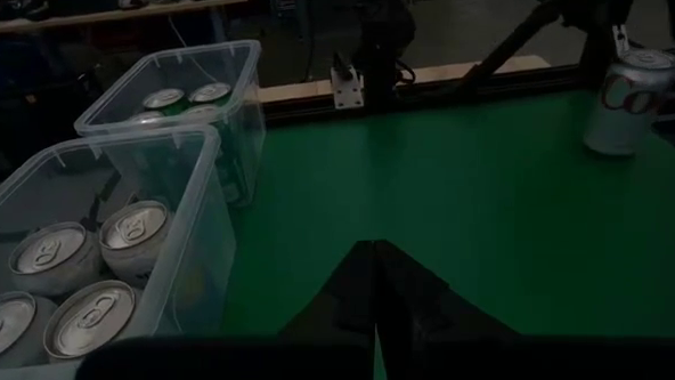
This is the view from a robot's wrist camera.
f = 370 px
Q1. Measured from the camera, is the spot at column 157, row 310 farther than the loose can near column 627, row 98? Return JSON.
A1. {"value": false}

Q2. Compute the norm of the vector from the spot at column 416, row 34 to the loose can near column 627, row 98. (Unit: mm) Return JSON.
A2. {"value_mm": 3081}

Q3. whats closer to the camera the spot at column 271, row 147 or the spot at column 651, row 283
Return JSON.
A3. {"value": "spot at column 651, row 283"}

Q4. If I'm looking through this camera, how far away is the spot at column 23, row 376? (Unit: mm) Return JSON.
A4. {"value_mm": 178}

